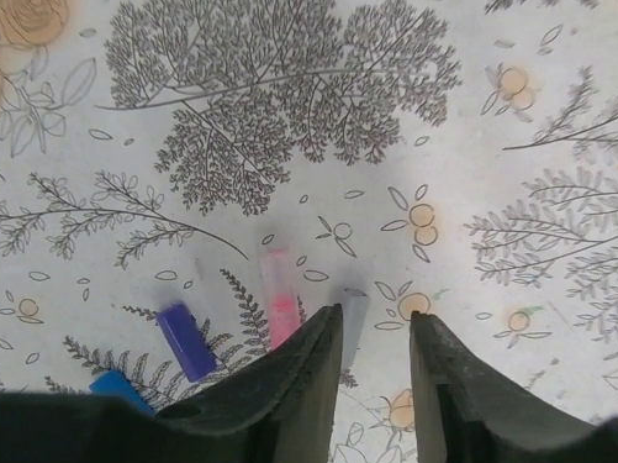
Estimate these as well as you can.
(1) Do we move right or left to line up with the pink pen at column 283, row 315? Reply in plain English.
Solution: Relative to the end effector, the pink pen at column 283, row 315 falls on the left.
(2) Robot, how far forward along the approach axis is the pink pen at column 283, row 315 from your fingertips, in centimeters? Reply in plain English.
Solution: The remaining forward travel before the fingers are even with the pink pen at column 283, row 315 is 3.5 cm.
